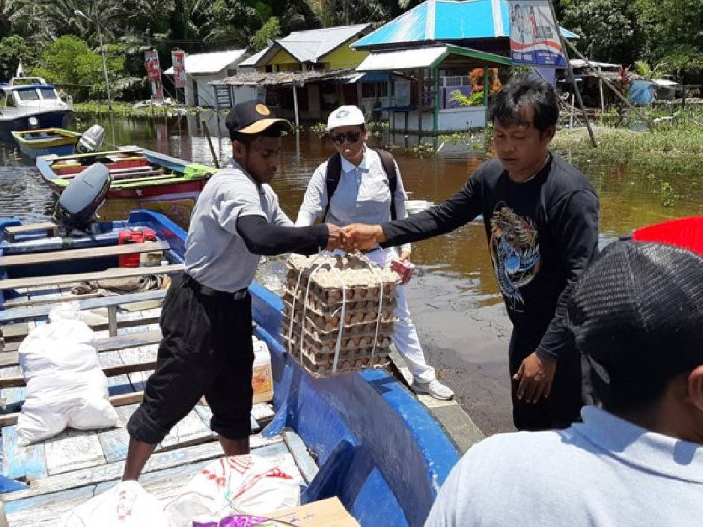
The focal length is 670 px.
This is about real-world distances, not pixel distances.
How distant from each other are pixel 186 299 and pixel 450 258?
21.7 ft

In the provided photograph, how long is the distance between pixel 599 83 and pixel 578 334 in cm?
2789

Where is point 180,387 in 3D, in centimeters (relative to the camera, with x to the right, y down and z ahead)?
(-71, 51, 276)

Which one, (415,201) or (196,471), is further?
(415,201)

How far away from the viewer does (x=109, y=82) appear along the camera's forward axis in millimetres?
41213

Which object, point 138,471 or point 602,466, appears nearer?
point 602,466

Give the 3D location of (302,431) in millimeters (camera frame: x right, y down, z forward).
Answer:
(-264, 912, 3635)

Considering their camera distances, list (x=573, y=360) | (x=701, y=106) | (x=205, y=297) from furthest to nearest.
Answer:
(x=701, y=106)
(x=205, y=297)
(x=573, y=360)

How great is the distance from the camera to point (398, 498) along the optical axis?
8.80 feet

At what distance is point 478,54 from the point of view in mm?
23064

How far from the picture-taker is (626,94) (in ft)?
79.0

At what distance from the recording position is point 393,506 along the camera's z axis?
8.75 feet

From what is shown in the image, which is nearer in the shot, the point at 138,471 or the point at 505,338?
the point at 138,471

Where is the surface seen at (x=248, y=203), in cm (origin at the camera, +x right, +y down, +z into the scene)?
(-39, -23, 256)

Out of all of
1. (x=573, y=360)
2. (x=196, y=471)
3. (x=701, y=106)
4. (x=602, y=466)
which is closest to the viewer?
(x=602, y=466)

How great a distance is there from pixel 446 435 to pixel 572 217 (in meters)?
0.91

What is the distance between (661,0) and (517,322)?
23465 mm

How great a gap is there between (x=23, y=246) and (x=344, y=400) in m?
4.60

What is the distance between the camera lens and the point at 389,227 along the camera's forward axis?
2970 mm

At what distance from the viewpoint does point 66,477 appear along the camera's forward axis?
124 inches

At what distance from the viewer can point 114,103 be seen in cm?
4141

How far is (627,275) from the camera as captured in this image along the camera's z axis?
0.92 metres

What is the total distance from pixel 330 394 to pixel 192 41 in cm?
4476
